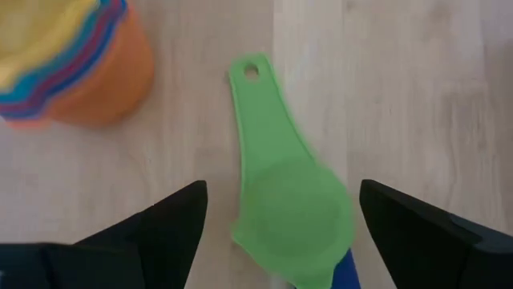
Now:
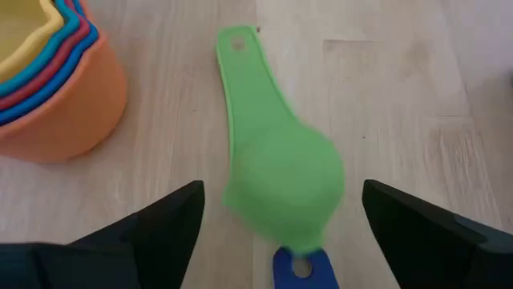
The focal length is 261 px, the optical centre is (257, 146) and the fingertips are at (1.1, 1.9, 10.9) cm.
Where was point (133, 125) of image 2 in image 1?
[160, 90]
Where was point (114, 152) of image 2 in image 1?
[145, 117]
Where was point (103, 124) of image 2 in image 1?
[135, 90]
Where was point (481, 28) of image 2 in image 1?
out of view
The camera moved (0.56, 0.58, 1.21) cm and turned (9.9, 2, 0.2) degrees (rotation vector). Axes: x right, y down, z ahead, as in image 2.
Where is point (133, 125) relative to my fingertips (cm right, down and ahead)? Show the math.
Same point in image 1: (160, 90)
Lens distortion: small
Corrected for the turn = (160, 90) rotated by (-9.9, -2, -0.2) degrees = (152, 136)
Disparity in x = 152 - 133 = 19 px
Pixels from centre = 152 - 257 = -105 px
Depth = (focal length * move right - pixels from centre * move ahead) / disparity = (261 * 0.56 - (-105) * 1.21) / 19 = (146.16 - (-127.05)) / 19 = 273.21 / 19 = 14.4 cm
Right of the camera = (x - centre x) * depth / focal length = (133 - 257) * 14.4 / 261 = -6.8 cm
Down from the camera = (y - centre y) * depth / focal length = (125 - 146) * 14.4 / 261 = -1.2 cm
From the fingertips = (right, down, depth) - fingertips = (-6.8, -1.2, 14.4) - (1.1, 1.9, 10.9) = (-7.9, -3.1, 3.5) cm
Would closing now pinch that exact spot? no
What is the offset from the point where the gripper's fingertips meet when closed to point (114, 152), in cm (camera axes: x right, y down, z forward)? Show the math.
Same point in image 1: (145, 117)
Lens distortion: small
Corrected for the turn = (145, 117) rotated by (-9.9, -2, -0.2) degrees = (134, 163)
Disparity in x = 134 - 114 = 20 px
Pixels from centre = 134 - 257 = -123 px
Depth = (focal length * move right - pixels from centre * move ahead) / disparity = (261 * 0.56 - (-123) * 1.21) / 20 = (146.16 - (-148.83)) / 20 = 294.99 / 20 = 14.7 cm
Right of the camera = (x - centre x) * depth / focal length = (114 - 257) * 14.7 / 261 = -8.1 cm
Down from the camera = (y - centre y) * depth / focal length = (152 - 146) * 14.7 / 261 = 0.3 cm
From the fingertips = (right, down, depth) - fingertips = (-8.1, 0.3, 14.7) - (1.1, 1.9, 10.9) = (-9.2, -1.6, 3.8) cm
Would closing now pinch that exact spot? no
